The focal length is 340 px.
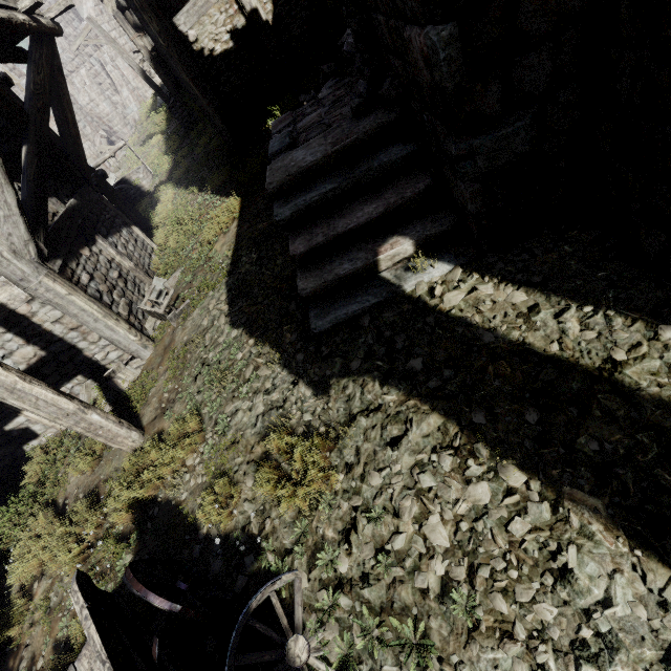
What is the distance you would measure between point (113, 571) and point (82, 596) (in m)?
2.09

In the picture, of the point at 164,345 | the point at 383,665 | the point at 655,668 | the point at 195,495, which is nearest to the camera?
the point at 655,668

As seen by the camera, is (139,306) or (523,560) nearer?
(523,560)

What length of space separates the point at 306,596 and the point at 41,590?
4864mm

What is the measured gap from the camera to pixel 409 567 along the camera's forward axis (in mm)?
2881

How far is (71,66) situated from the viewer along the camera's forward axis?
25.2 metres

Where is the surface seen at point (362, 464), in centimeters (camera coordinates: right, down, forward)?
(28, 137, 355)

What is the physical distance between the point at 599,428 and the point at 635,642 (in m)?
1.34

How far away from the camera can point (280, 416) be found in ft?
14.4

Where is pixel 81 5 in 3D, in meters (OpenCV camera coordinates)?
(-22.15, -28.73, 29.23)

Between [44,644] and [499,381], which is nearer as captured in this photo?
[499,381]

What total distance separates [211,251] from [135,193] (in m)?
10.9

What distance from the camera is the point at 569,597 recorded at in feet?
7.63

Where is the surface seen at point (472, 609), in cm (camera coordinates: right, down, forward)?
(102, 204, 250)

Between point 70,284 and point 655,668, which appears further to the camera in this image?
point 70,284

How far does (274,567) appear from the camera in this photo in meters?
3.42

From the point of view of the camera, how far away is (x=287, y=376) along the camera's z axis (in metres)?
4.77

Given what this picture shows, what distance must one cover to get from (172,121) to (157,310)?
17.2 m

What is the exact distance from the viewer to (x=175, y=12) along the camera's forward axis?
32.9ft

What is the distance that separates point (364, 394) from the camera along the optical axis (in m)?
3.98

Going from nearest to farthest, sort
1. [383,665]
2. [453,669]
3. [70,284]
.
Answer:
[453,669], [383,665], [70,284]

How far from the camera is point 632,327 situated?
2.95 m

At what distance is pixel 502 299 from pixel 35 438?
992 centimetres
